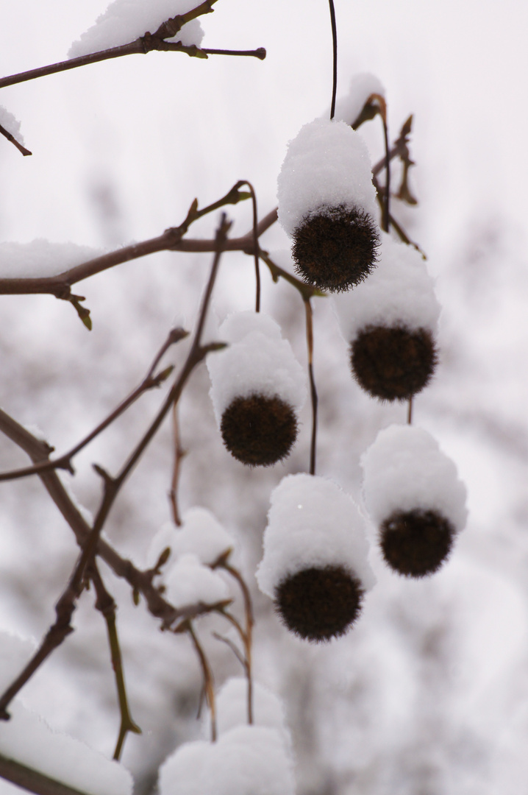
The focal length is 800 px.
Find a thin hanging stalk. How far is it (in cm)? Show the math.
Pixel: (312, 383)
Edge pixels: (309, 298), (314, 473)
Span in the image = √((314 - 309)² + (473 - 298)²) = 175 px
Physical span ≈ 6.3 cm
Distance = focal length · physical span / span in the image = 800 · 6.3 / 175 = 28.8 cm
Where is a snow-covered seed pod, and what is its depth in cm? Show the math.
Pixel: (329, 206)
Edge pixels: (320, 120), (337, 290)
Span in the image = √((337 - 320)² + (290 - 120)²) = 171 px
Physical span ≈ 5.1 cm
Distance = focal length · physical span / span in the image = 800 · 5.1 / 171 = 23.9 cm
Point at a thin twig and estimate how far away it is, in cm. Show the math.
Pixel: (116, 659)
Edge pixels: (93, 564), (119, 757)
Span in the image = √((119 - 93)² + (757 - 564)²) = 195 px
Physical span ≈ 6.1 cm
Distance = focal length · physical span / span in the image = 800 · 6.1 / 195 = 25.0 cm
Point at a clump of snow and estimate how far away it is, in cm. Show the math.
Pixel: (312, 533)
Edge pixels: (265, 539), (365, 525)
Span in the image = √((365 - 265)² + (539 - 525)²) = 101 px
Physical span ≈ 3.4 cm
Distance = focal length · physical span / span in the image = 800 · 3.4 / 101 = 26.9 cm
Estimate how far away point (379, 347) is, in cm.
27.2
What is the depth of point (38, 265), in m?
0.278
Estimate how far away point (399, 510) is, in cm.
27.7
